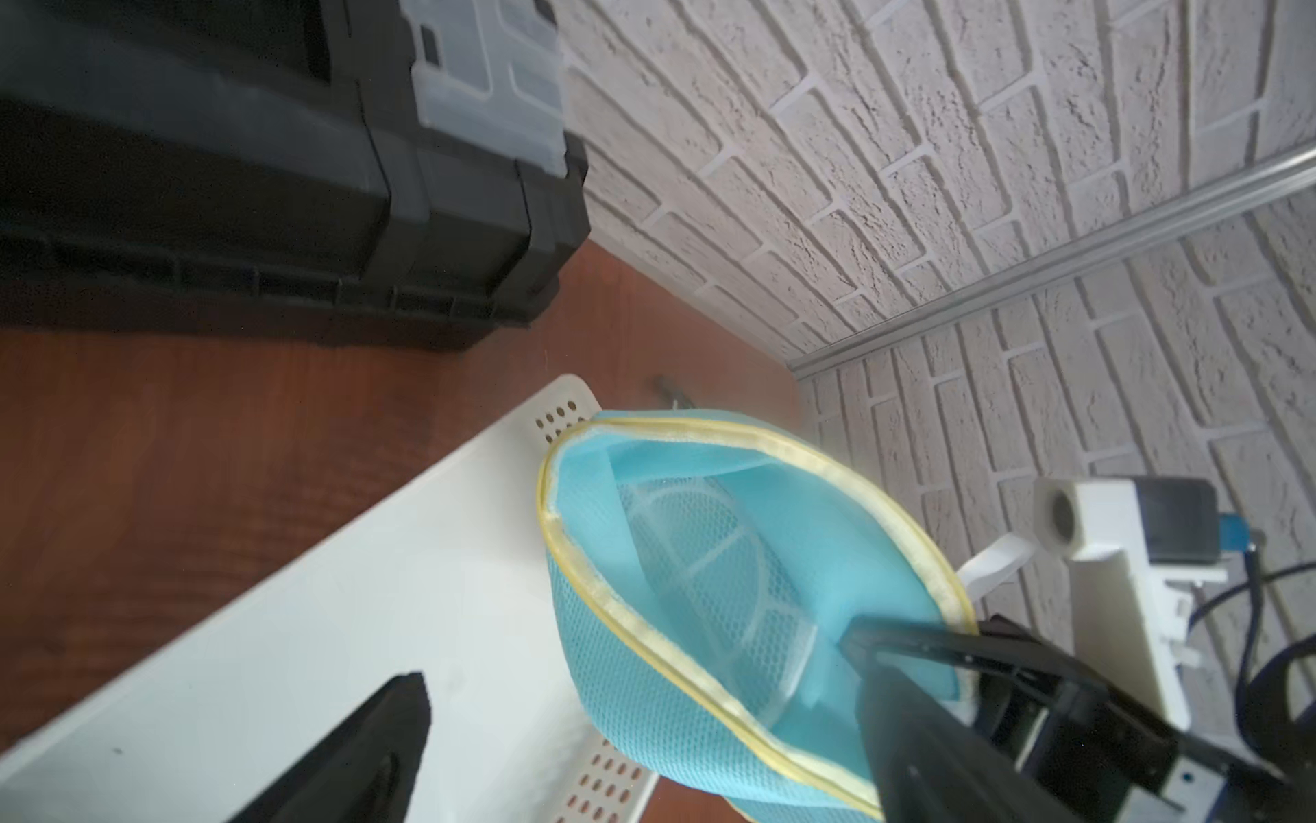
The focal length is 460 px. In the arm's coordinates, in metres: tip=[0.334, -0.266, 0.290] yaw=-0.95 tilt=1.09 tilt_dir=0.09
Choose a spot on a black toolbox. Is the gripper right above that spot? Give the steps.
Black toolbox: pixel (230, 186)
Where the gripper would land: (329, 651)
Gap right in the image ≈ -0.099 m
Gap up in the image ≈ 0.157 m
Image right, in the arm's axes = (cos(yaw), sin(yaw)) = (cos(-0.95), sin(-0.95)) = (0.582, -0.813)
Image up, in the arm's axes = (-sin(yaw), cos(yaw)) = (0.813, 0.582)
Move = gap right · image right + gap up · image up = -0.099 · (0.582, -0.813) + 0.157 · (0.813, 0.582) = (0.070, 0.172) m
Target = tip + move = (0.334, -0.266) + (0.070, 0.172) = (0.404, -0.094) m
Distance to move = √(0.070² + 0.172²) = 0.186 m
Lined up (within 0.02 m)? 0.186 ≥ 0.02, so no
